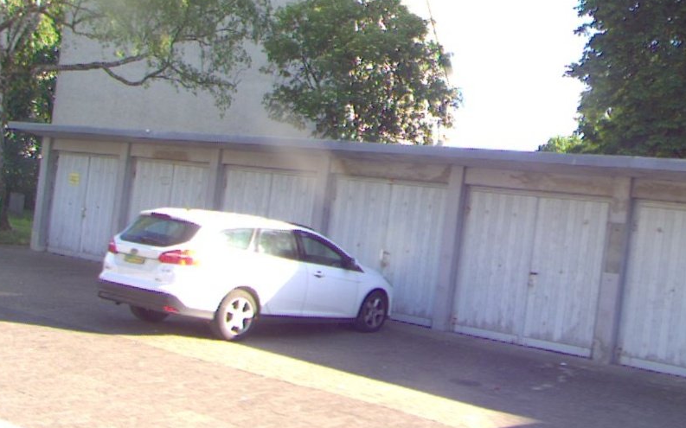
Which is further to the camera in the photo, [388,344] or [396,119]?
[396,119]

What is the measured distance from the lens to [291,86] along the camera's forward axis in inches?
1034

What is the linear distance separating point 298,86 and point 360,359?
17.1 metres

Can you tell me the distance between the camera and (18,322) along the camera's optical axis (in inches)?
421

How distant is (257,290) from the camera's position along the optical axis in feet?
35.7

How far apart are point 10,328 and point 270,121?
22.7 m

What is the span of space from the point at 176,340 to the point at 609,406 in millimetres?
5088

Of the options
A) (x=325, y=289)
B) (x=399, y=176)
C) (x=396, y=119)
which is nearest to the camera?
(x=325, y=289)

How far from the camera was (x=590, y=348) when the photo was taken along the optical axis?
11.8 m

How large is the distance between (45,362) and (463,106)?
16.8 metres

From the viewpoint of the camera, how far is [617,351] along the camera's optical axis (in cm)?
1148

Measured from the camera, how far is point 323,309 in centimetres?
1188

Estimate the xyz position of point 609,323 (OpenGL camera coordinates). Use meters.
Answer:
(3.72, -1.48, -11.47)

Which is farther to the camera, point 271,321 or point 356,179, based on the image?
point 356,179

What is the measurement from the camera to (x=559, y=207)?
12.3 meters

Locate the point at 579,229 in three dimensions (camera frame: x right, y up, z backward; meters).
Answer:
(3.44, -0.20, -12.09)

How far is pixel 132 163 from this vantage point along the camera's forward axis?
19.1 meters

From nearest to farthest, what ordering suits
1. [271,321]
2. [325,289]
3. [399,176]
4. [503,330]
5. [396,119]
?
[271,321] → [325,289] → [503,330] → [399,176] → [396,119]

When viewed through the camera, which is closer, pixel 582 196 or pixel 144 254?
pixel 144 254

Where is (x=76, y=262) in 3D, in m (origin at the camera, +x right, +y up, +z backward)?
(-5.45, -1.02, -19.11)

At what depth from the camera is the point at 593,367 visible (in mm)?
11223

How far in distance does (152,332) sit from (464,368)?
3.81 metres

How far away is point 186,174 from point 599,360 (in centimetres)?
966
